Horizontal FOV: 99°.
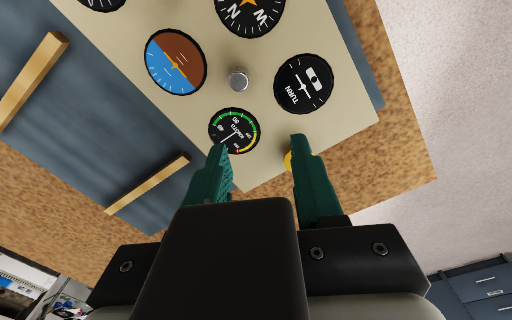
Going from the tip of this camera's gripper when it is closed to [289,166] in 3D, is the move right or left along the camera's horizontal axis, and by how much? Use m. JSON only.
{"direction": "right", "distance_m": 0.030}

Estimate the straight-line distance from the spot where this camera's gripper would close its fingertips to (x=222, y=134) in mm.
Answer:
69

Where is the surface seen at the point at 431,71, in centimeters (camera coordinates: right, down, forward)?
(79.1, -39.9, 98.4)

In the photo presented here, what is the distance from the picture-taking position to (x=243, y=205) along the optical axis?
5.5 cm

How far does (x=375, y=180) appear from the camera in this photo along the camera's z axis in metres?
0.303

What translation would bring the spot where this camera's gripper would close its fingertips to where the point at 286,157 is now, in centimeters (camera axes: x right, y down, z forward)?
(2.6, 0.1, 5.1)

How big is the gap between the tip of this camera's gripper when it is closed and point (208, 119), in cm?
7.6

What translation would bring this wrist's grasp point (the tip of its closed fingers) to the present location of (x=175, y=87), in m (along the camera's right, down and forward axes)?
(-0.072, -0.059, 0.030)

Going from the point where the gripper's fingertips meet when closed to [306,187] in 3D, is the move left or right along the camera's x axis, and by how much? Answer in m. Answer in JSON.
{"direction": "right", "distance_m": 0.021}

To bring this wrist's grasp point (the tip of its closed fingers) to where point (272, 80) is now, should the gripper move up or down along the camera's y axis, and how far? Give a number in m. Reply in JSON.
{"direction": "up", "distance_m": 0.064}

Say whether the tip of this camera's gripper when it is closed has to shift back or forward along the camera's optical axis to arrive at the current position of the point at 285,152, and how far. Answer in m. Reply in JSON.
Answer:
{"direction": "forward", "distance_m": 0.053}

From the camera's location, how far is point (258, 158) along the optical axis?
0.230 m

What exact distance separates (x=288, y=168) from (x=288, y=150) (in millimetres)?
19

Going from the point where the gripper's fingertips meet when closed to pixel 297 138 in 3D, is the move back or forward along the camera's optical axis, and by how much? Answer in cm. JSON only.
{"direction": "back", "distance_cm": 1.8}

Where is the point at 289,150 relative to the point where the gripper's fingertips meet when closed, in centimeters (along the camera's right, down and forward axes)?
(2.9, -0.5, 4.9)

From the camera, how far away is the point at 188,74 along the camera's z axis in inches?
7.18

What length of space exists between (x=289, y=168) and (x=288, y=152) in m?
0.019

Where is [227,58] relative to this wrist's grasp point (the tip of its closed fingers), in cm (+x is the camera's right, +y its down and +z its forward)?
(-2.6, -7.8, 1.8)

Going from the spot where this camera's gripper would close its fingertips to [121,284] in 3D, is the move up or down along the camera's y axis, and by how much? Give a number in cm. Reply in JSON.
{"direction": "down", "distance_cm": 4.1}
